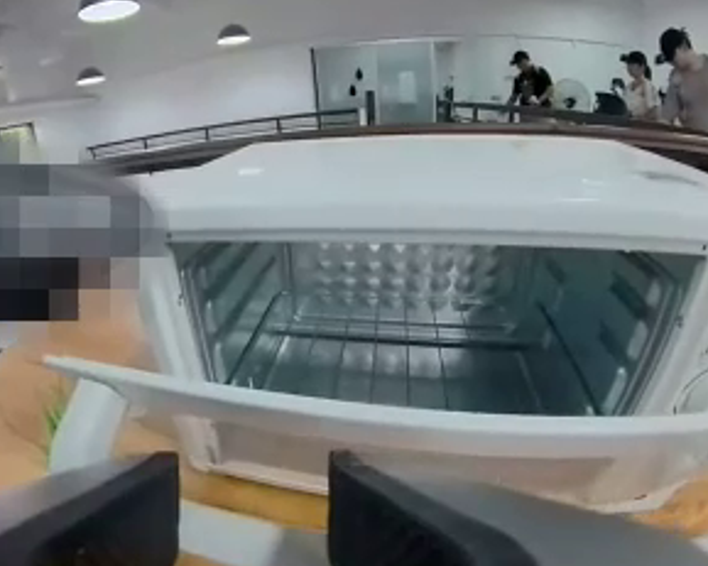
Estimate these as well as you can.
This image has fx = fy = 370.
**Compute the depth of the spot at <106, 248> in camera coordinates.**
11.8cm

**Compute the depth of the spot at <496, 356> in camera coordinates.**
45.1cm

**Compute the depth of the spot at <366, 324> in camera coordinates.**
49.0cm

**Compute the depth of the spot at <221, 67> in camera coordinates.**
488.1cm

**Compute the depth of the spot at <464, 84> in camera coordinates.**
516.2cm

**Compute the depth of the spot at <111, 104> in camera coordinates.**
495.1cm

